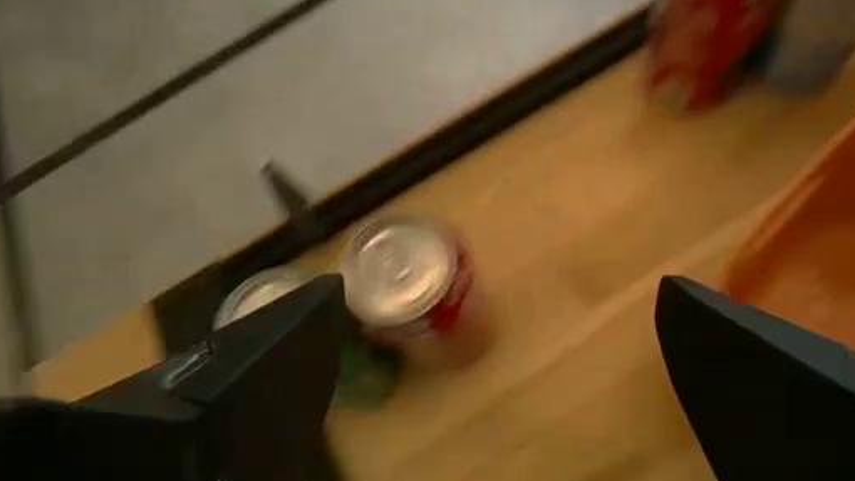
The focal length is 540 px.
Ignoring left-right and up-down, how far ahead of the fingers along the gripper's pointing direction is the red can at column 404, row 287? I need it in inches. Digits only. 5.2
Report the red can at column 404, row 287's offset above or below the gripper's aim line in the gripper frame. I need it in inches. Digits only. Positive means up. -2.6
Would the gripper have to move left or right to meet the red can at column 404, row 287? left
